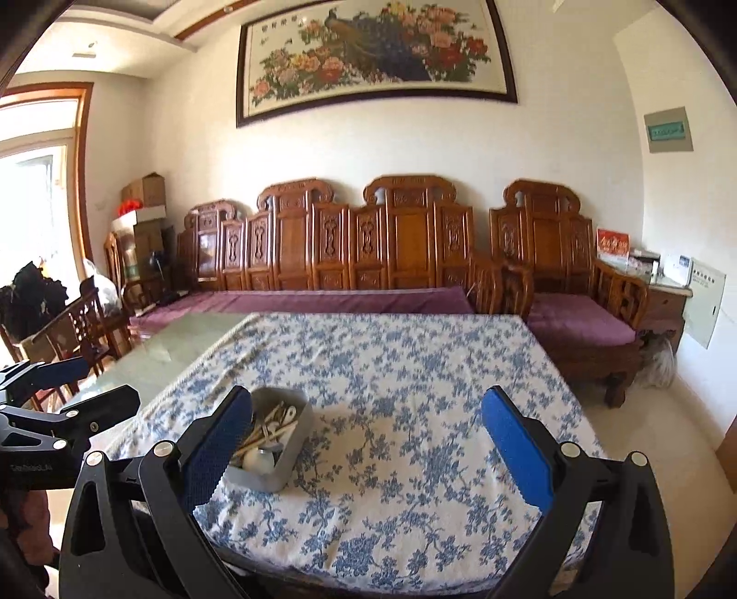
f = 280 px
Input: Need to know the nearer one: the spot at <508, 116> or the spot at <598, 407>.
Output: The spot at <598, 407>.
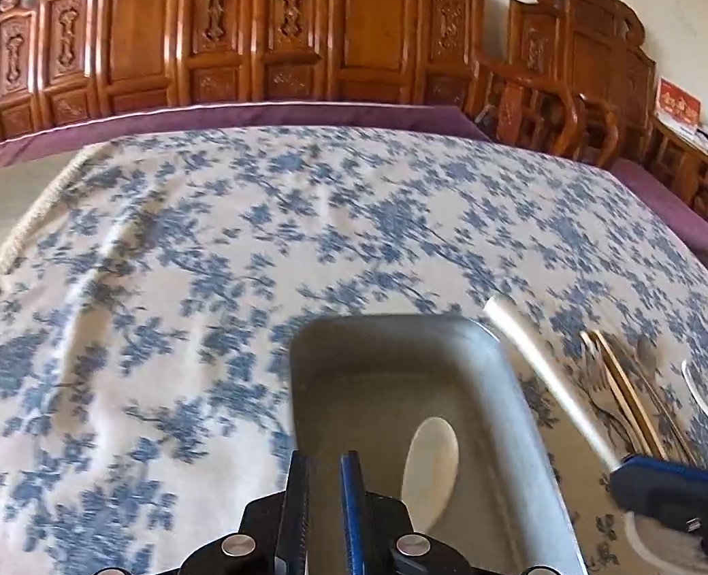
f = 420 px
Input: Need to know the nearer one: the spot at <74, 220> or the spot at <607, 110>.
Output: The spot at <74, 220>.
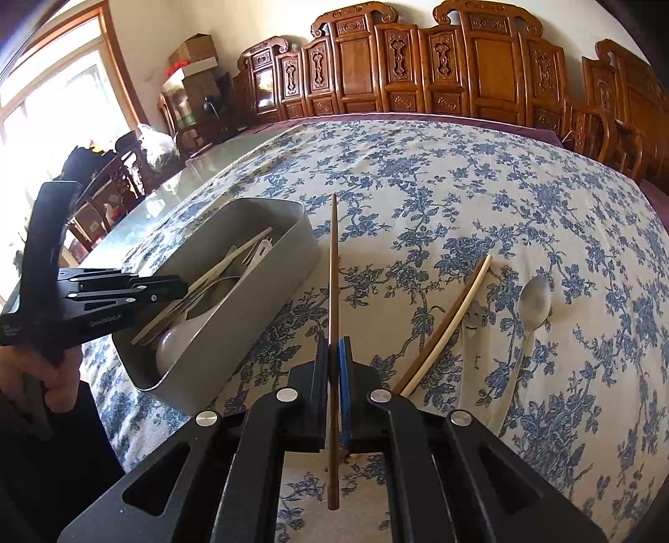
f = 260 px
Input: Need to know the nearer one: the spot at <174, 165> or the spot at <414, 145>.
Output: The spot at <414, 145>.
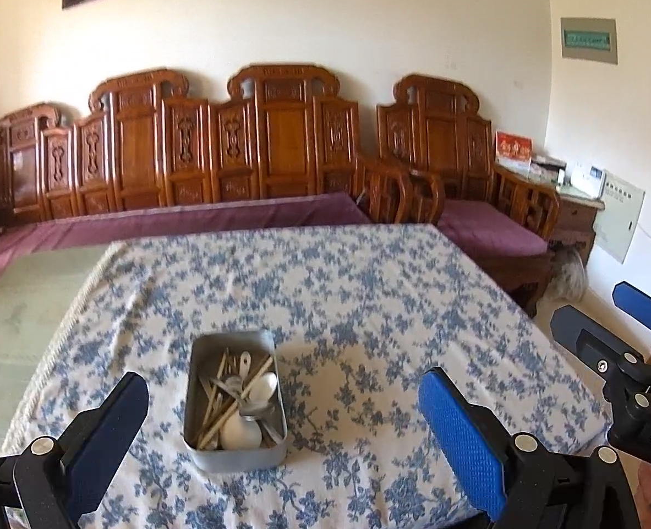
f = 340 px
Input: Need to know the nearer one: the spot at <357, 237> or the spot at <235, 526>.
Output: The spot at <235, 526>.
